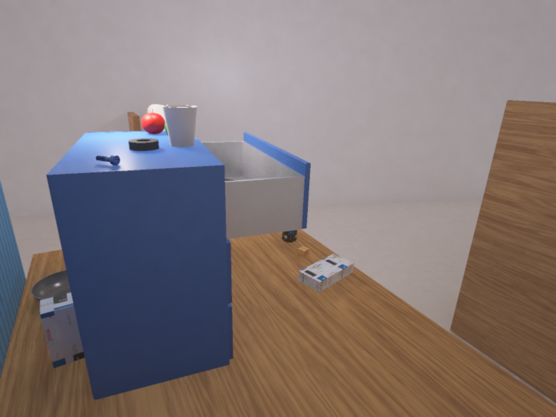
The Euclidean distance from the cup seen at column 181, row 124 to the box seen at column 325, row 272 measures 70 centimeters.
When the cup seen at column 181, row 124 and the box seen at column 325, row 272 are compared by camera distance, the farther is the box.
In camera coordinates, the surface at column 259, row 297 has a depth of 112 centimeters.
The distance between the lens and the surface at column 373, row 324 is 101 centimeters.
